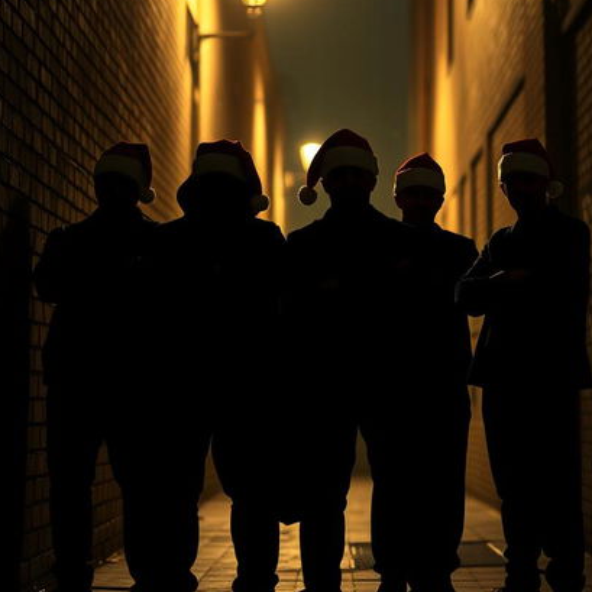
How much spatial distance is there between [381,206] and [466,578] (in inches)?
1239

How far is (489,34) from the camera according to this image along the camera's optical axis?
1237 cm

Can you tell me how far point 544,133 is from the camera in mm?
8549

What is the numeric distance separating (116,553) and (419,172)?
3502 millimetres

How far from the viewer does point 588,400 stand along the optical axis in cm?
758

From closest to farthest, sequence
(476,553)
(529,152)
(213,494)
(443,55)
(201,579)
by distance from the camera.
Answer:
1. (529,152)
2. (201,579)
3. (476,553)
4. (213,494)
5. (443,55)

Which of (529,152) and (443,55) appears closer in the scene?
(529,152)

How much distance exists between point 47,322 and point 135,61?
3.07m

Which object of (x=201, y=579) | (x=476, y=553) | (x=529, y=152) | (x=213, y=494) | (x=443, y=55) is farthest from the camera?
(x=443, y=55)

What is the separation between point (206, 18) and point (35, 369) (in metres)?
8.50

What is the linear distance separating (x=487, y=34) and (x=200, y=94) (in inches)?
116

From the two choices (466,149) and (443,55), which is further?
(443,55)

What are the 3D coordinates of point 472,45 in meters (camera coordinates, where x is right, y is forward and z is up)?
(1.97, 14.04, 2.80)

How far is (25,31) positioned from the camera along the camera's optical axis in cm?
541

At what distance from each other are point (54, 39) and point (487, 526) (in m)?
5.30

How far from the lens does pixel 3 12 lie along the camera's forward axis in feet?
16.6

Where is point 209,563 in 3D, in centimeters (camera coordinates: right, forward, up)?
(-48, 716, -150)

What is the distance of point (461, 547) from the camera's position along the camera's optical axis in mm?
7955

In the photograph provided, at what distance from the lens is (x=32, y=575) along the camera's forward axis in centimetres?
544

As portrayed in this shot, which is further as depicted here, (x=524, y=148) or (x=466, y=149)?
(x=466, y=149)

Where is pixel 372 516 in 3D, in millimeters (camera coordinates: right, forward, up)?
(291, 4820, -834)

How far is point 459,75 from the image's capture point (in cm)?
1554

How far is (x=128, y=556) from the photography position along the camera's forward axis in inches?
191
